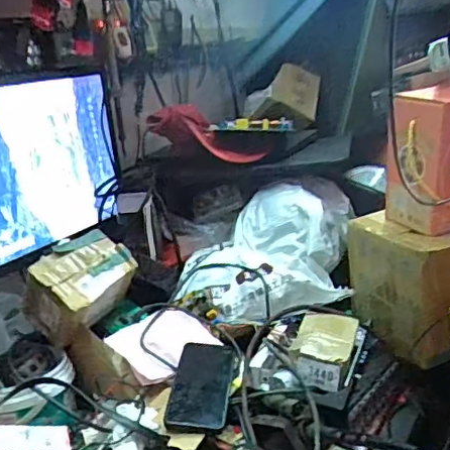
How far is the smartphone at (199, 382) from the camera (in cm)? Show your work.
Edge pixels: (208, 343), (192, 432)
True span across the line of sight ≈ 12.2 cm
Apparent span = √((208 − 192)² + (432 − 343)²) = 90 px
Focal length ≈ 570 px
Distance from the camera = focal length × true span / apparent span = 570 × 12.2 / 90 = 77.3 cm
